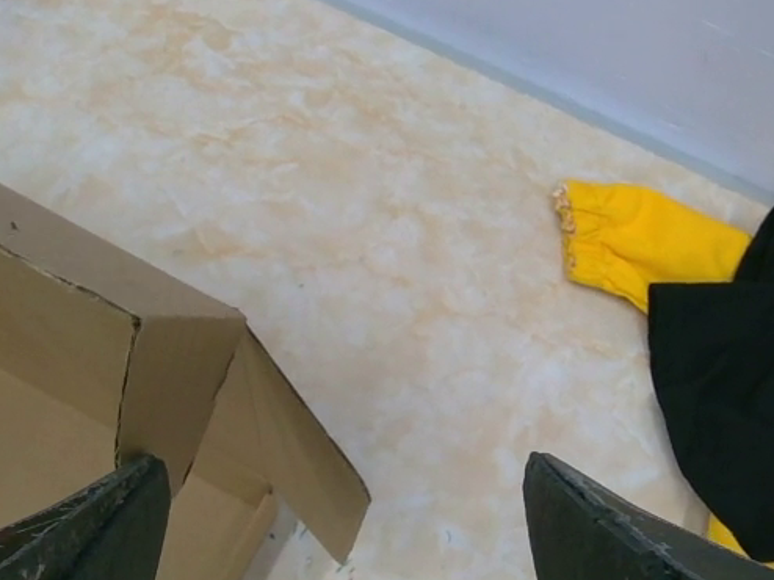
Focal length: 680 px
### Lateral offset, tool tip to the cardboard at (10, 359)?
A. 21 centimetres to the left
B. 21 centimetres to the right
A

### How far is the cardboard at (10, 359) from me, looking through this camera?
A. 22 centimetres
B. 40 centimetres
B

